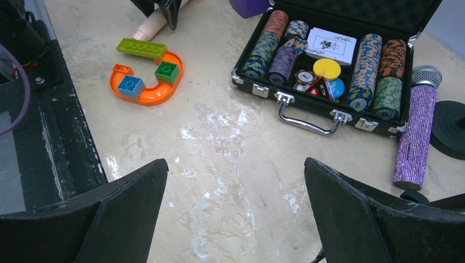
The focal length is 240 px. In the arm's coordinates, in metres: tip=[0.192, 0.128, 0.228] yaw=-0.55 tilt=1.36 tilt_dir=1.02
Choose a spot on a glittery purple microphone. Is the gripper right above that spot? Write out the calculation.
Glittery purple microphone: at (426, 76)
Spot straight below the gripper: (237, 234)
Error right in the picture: about 0.330 m
Error up in the picture: about 0.243 m
Picture right, in the arm's axes = (cos(yaw), sin(yaw)) = (cos(-0.55), sin(-0.55)) = (0.853, -0.523)
Picture up, in the arm's axes = (-sin(yaw), cos(yaw)) = (0.523, 0.853)
Move = error right * picture right + error up * picture up = 0.330 * (0.853, -0.523) + 0.243 * (0.523, 0.853) = (0.409, 0.035) m
Goal = tip + move = (0.192, 0.128) + (0.409, 0.035) = (0.601, 0.163) m
Length of the move = sqrt(0.409^2 + 0.035^2) = 0.410 m
Lined up (within 0.02 m)? 0.410 >= 0.02, so no
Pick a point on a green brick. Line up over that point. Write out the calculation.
Green brick: at (144, 49)
Spot straight below the gripper: (237, 234)
Error right in the picture: about -0.179 m
Error up in the picture: about 0.329 m
Picture right, in the arm's axes = (cos(yaw), sin(yaw)) = (cos(-0.55), sin(-0.55)) = (0.853, -0.523)
Picture up, in the arm's axes = (-sin(yaw), cos(yaw)) = (0.523, 0.853)
Move = error right * picture right + error up * picture up = -0.179 * (0.853, -0.523) + 0.329 * (0.523, 0.853) = (0.019, 0.374) m
Goal = tip + move = (0.192, 0.128) + (0.019, 0.374) = (0.211, 0.502) m
Length of the move = sqrt(0.019^2 + 0.374^2) = 0.374 m
Lined up to begin with (within 0.02 m)? 0.374 >= 0.02, so no
